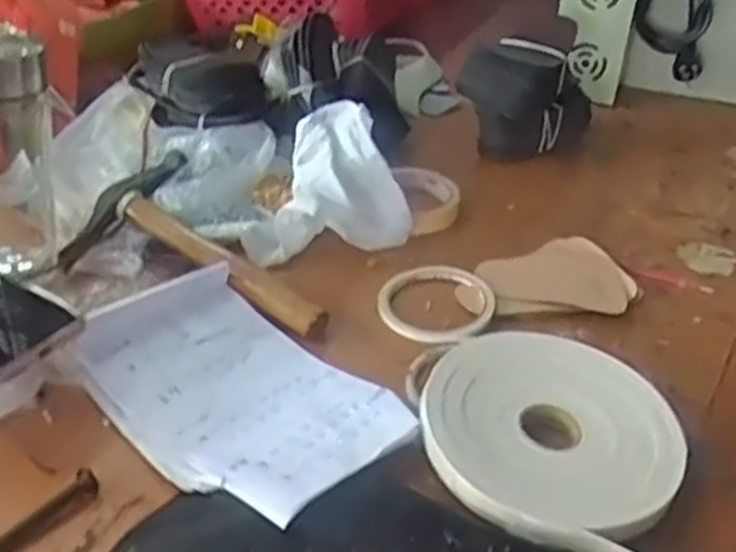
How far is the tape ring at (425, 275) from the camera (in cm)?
68.0
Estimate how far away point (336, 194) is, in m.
0.70
